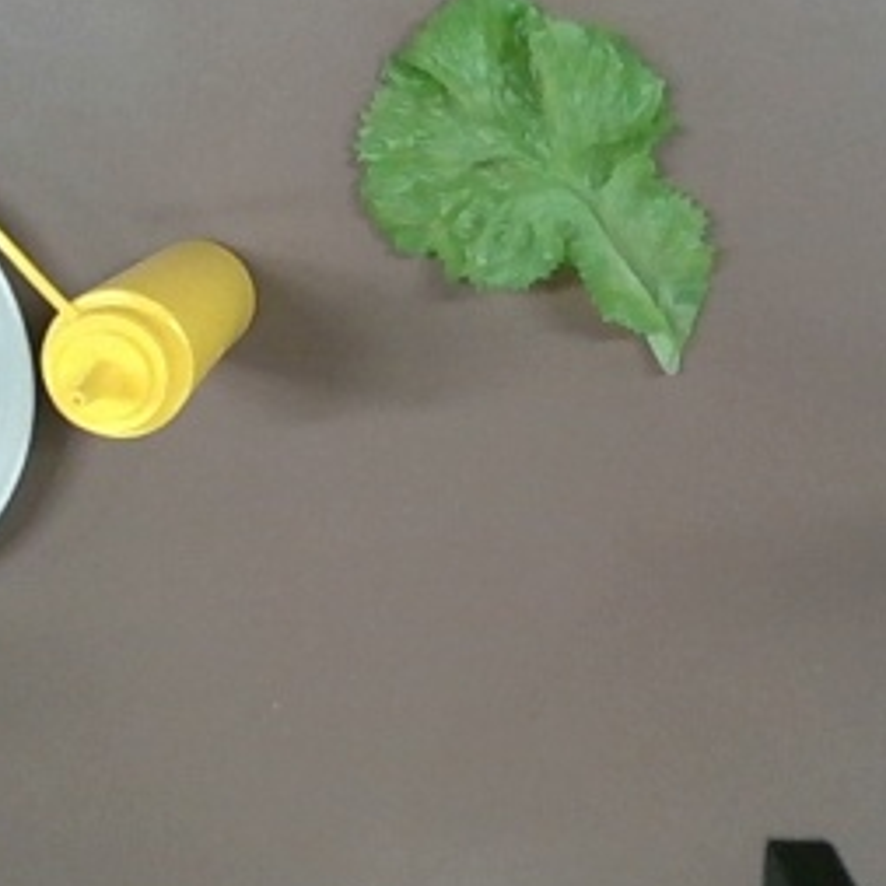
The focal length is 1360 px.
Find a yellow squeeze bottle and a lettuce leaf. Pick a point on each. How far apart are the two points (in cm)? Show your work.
Yellow squeeze bottle: pixel (134, 344), depth ≈ 40.7 cm
Lettuce leaf: pixel (516, 124), depth ≈ 53.2 cm
Gap across the image ≈ 14.9 cm
Depth gap = 53.2 - 40.7 = 12.5 cm
Distance = √(gap across the image² + depth gap²) = √(14.9² + 12.5²) = 19.4 cm
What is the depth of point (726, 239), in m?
0.55
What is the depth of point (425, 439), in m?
0.57
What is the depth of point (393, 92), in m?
0.54
